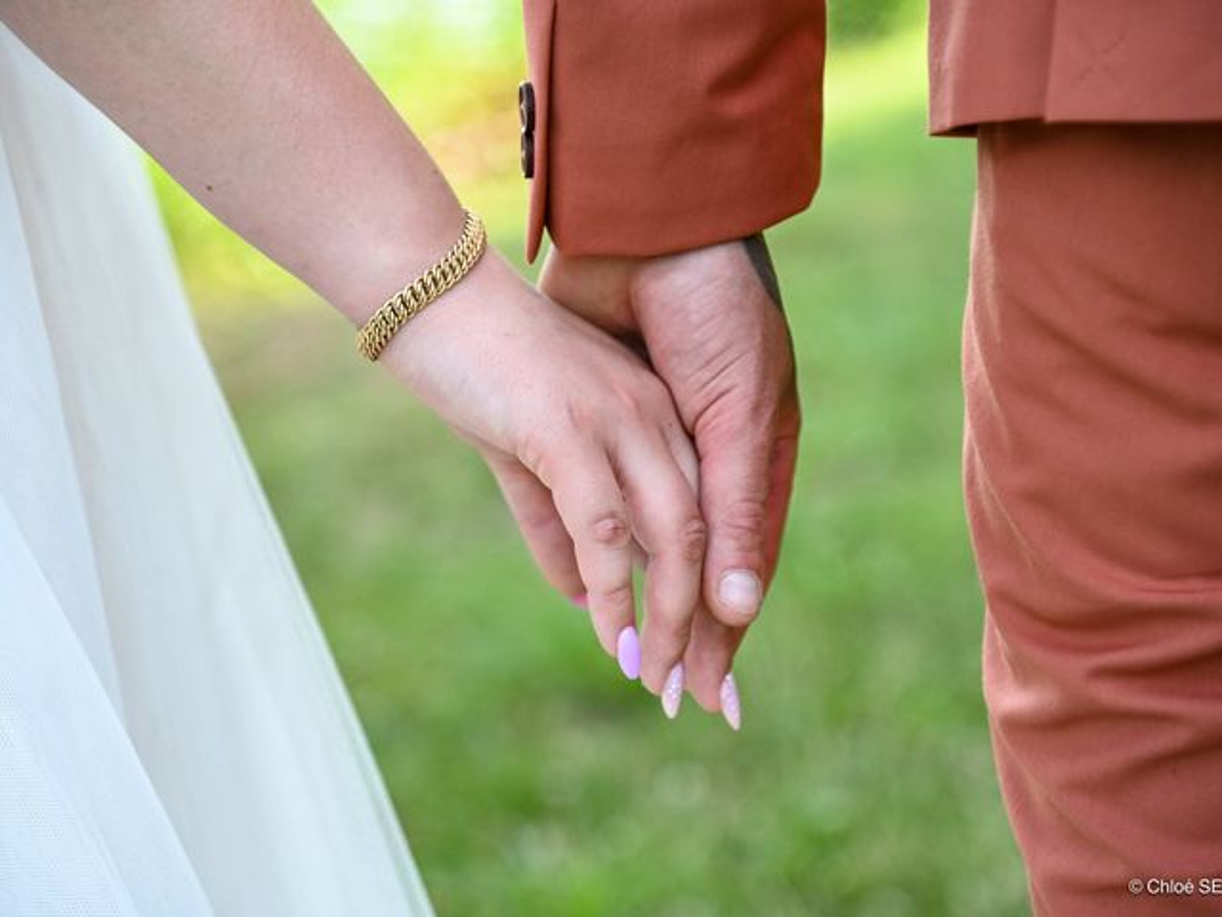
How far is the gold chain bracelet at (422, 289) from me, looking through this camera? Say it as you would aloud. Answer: ninety-seven centimetres
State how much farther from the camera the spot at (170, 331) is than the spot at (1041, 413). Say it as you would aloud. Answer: twenty-one centimetres
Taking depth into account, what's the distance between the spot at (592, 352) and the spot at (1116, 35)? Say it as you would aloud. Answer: twenty-five centimetres
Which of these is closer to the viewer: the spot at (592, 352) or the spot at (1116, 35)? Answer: the spot at (1116, 35)
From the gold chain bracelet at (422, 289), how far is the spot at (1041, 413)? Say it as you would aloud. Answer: twenty-one centimetres
